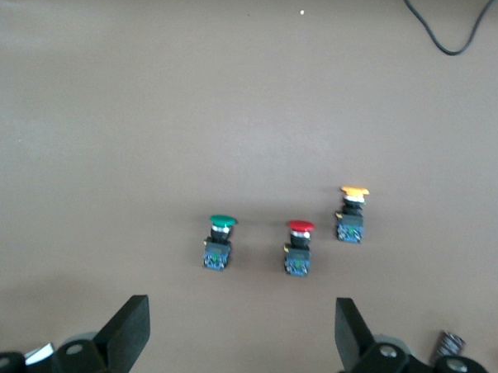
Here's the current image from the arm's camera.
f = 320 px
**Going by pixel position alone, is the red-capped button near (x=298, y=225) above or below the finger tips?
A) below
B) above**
B

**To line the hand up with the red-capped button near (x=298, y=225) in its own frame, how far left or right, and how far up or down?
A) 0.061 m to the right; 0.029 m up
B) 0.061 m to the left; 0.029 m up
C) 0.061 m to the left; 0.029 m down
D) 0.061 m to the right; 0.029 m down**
D

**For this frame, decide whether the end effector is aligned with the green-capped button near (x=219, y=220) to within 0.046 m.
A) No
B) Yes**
A

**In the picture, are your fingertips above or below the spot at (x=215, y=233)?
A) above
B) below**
B

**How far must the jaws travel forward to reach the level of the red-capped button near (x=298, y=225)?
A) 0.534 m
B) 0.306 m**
B

